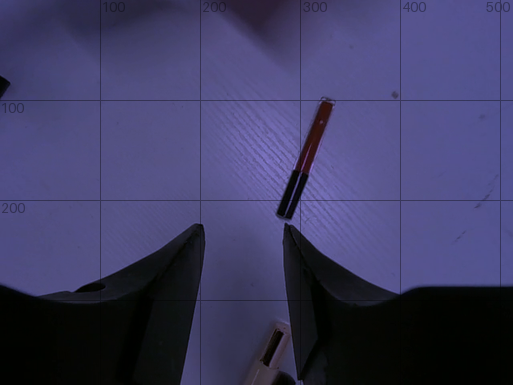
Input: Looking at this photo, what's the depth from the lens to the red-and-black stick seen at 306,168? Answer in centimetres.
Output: 25.6
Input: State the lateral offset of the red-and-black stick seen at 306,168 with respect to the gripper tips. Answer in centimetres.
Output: right by 4.6
